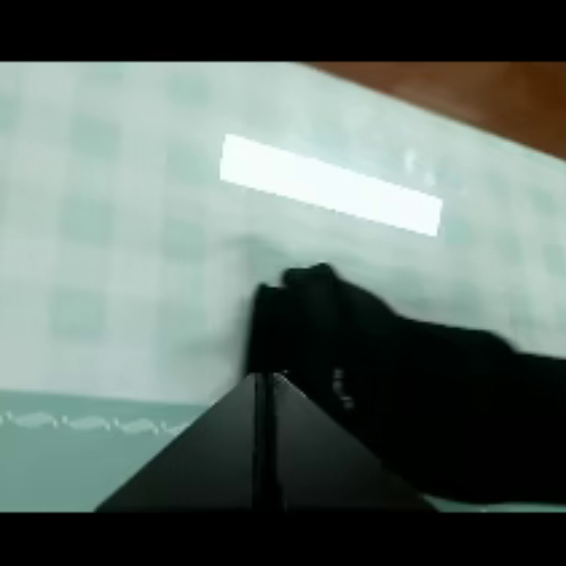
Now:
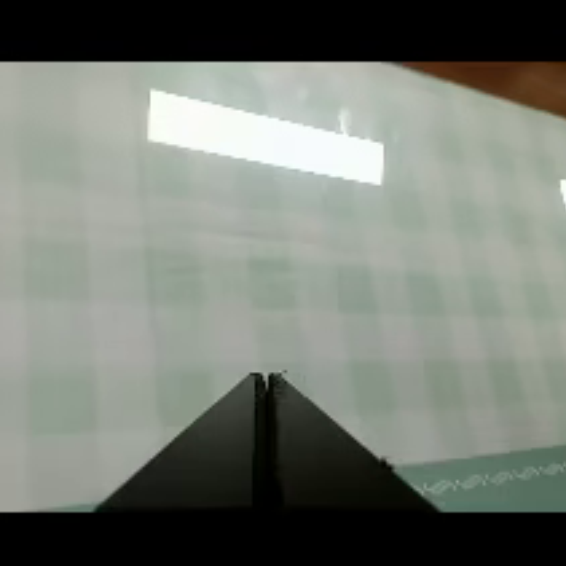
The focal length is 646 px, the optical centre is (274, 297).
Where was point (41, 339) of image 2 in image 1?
[172, 293]
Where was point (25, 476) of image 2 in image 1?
[155, 388]
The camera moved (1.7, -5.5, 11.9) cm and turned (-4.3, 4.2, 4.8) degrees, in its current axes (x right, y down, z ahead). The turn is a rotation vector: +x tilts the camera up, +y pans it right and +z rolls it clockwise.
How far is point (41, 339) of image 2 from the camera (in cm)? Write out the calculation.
In image 1: (172, 293)
Lens distortion: small
Corrected for the turn = (172, 293) rotated by (4.3, -4.2, -4.8) degrees = (120, 255)
Shift in y = 255 − 339 = -84 px
Pixels from centre = 255 − 297 = -42 px
Depth = (focal length × move down − pixels from centre × move ahead) / shift = (646 × (-5.5) − (-42) × 11.9) / (-84) = (-3553 − (-499.8)) / (-84) = -3053.2 / (-84) = 36.3 cm
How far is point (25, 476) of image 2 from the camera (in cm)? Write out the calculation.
In image 1: (155, 388)
Lens distortion: small
Corrected for the turn = (155, 388) rotated by (4.3, -4.2, -4.8) degrees = (113, 352)
Shift in y = 352 − 476 = -124 px
Pixels from centre = 352 − 297 = 55 px
Depth = (focal length × move down − pixels from centre × move ahead) / shift = (646 × (-5.5) − 55 × 11.9) / (-124) = (-3553 − 654.5) / (-124) = -4207.5 / (-124) = 33.9 cm
